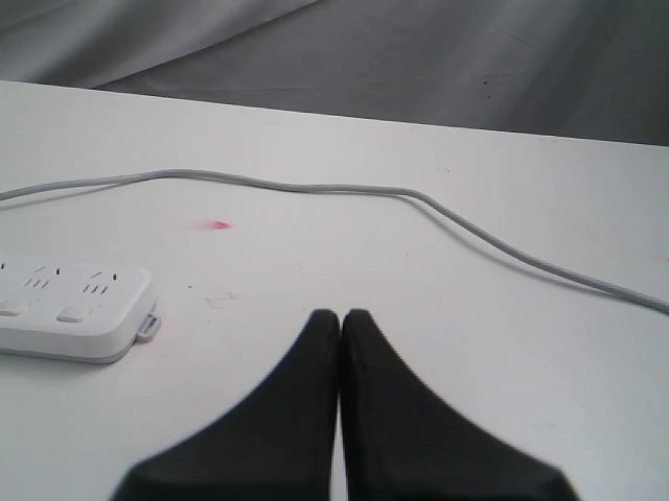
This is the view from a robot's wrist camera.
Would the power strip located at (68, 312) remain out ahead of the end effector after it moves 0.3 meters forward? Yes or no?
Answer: No
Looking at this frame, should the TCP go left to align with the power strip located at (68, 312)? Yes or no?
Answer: Yes
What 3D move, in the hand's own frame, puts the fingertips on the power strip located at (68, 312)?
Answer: 0.170 meters to the left; 0.093 meters down; 0.197 meters forward
